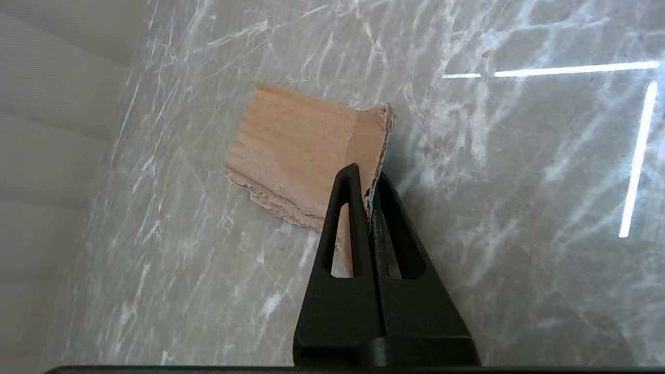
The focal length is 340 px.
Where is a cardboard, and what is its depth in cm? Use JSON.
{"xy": [305, 135], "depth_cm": 15.6}
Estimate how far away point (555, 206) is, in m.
0.096
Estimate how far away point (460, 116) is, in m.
0.120
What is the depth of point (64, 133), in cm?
31.0
